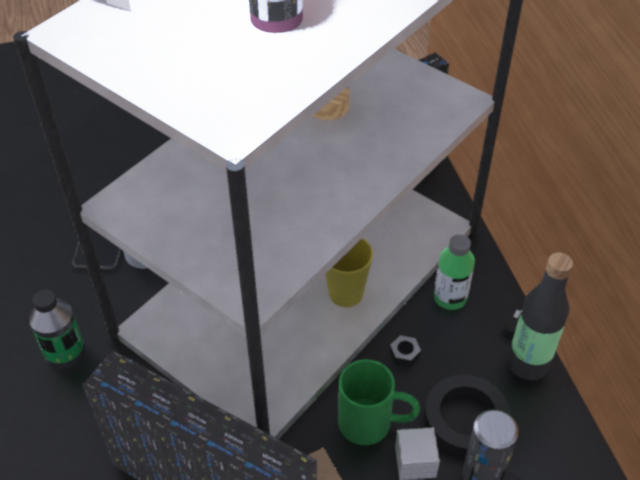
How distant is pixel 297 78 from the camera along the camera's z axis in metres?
0.87

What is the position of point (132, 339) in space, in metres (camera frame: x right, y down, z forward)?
(-0.274, 0.145, 1.308)

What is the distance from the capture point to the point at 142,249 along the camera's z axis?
1075 mm

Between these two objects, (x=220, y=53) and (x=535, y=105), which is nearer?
(x=220, y=53)

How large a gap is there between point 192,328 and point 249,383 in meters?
0.13

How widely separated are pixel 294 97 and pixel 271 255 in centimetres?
26.7

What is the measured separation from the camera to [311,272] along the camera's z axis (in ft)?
3.45

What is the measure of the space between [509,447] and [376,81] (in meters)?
0.54

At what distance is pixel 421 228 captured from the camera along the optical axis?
1446 mm

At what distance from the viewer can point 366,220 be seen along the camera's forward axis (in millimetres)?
1104

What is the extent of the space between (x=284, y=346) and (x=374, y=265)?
203 millimetres

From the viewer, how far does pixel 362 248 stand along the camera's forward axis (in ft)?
4.31

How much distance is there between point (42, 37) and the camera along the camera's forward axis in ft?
3.00

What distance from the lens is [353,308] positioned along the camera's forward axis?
52.85 inches

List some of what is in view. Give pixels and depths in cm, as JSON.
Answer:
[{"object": "can", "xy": [490, 446], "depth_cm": 106.9}, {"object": "mug", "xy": [369, 390], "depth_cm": 123.8}]

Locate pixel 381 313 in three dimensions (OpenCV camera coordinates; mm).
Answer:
(92, 110, 1336)

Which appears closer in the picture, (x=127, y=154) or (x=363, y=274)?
(x=363, y=274)

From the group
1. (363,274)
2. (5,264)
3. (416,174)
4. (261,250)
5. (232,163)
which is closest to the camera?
(232,163)
